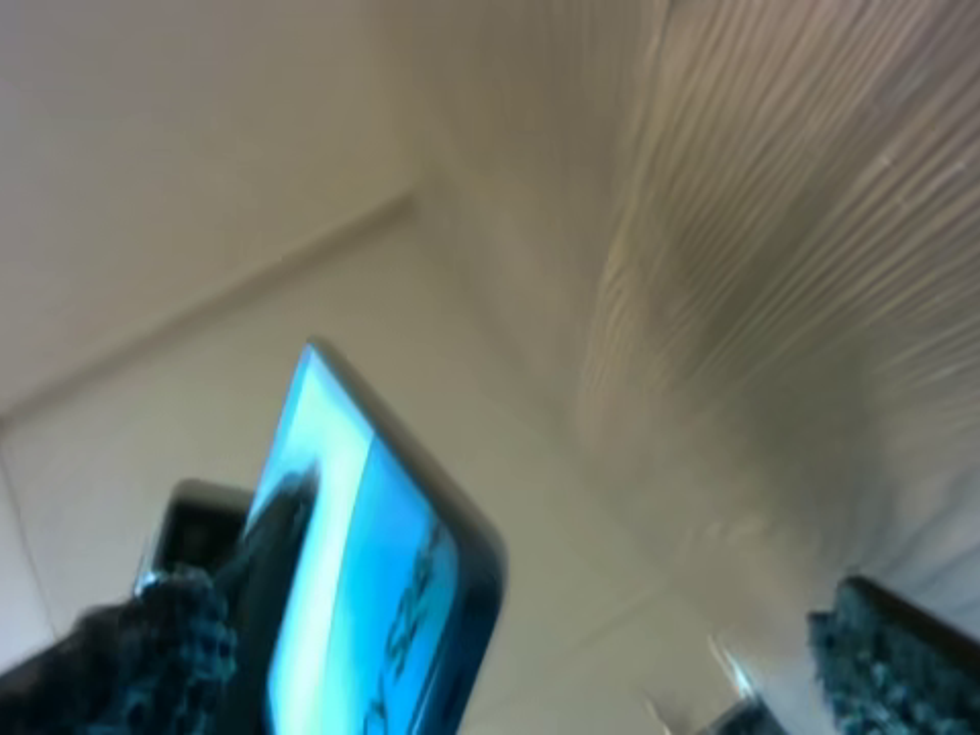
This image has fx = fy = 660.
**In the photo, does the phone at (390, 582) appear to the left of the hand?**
Yep

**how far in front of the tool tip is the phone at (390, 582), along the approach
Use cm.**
2.6 cm

